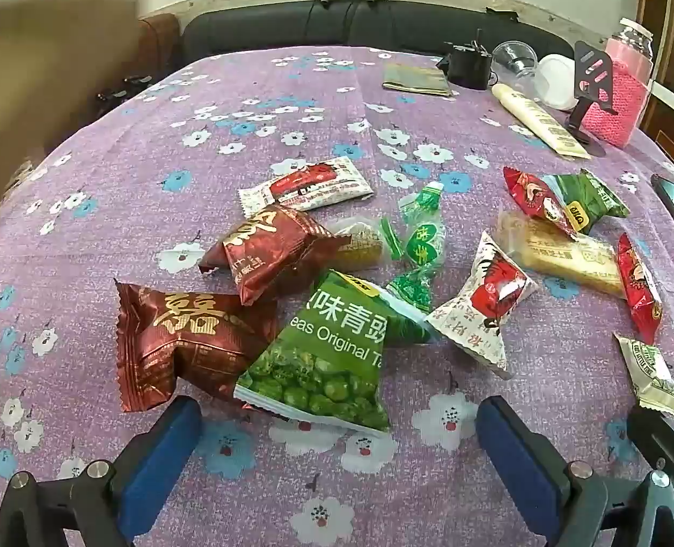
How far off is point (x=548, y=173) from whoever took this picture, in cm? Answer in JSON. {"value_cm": 21.5}
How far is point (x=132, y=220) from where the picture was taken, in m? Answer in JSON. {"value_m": 0.182}
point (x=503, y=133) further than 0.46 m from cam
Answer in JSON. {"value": false}
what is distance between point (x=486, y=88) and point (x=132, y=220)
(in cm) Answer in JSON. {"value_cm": 43.3}
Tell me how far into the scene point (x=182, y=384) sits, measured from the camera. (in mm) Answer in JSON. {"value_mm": 113}
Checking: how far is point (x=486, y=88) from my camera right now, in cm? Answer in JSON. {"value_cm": 36.0}
